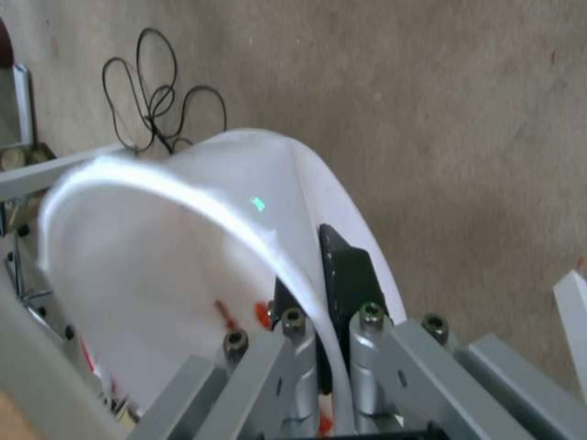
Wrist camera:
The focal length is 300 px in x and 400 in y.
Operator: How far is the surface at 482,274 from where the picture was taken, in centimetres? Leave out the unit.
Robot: 70.5
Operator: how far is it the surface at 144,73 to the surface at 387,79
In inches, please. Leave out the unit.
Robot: 31.4
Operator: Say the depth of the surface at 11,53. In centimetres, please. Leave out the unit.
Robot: 129.5
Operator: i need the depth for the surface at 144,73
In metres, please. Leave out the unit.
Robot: 0.997
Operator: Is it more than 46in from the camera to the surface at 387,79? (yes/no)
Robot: no
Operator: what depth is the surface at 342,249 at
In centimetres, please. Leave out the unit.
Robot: 12.4
